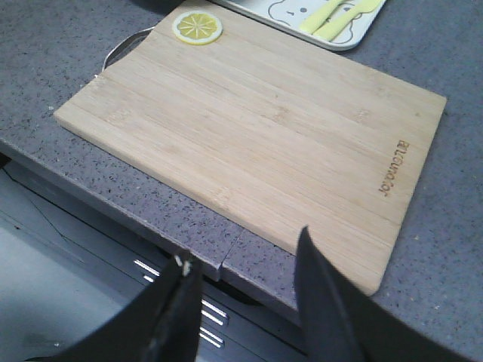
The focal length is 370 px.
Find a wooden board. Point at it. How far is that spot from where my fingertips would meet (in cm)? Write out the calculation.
Where the fingertips would meet: pixel (248, 274), depth ≈ 11.7 cm
Wooden board: pixel (264, 128), depth ≈ 36.6 cm
Ahead = object depth - fingertip depth = 36.6 - 11.7 = 24.9 cm
Right of the fingertips ≈ 2.2 cm
Down from the fingertips ≈ -7.5 cm
Straight-line distance = √(ahead² + right² + down²) = √(24.9² + 2.2² + (-7.5)²) = 26.1 cm
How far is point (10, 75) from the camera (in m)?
0.40
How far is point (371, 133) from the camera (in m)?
0.37
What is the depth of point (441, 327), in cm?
29.0
